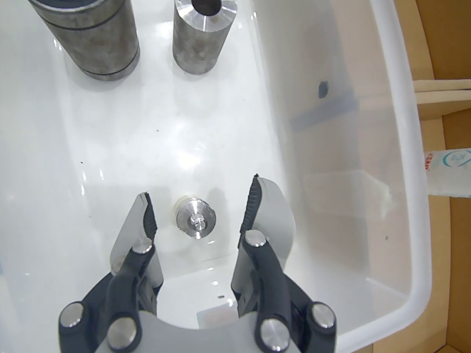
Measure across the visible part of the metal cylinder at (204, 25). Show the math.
True span: about 3.6 cm
Edge pixels: (173, 24), (231, 26)
Span in pixels = sqrt((231 - 173)^2 + (26 - 24)^2) = 58 px
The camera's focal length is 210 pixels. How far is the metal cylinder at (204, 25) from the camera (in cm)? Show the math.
Depth = focal length * true span / span in pixels = 210 * 3.6 / 58 = 13.0 cm
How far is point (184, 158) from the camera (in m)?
0.169
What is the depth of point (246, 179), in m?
0.179
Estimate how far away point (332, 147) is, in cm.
13.0
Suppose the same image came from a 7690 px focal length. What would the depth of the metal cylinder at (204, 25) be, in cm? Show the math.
Depth = focal length * true span / span in pixels = 7690 * 3.6 / 58 = 477.3 cm
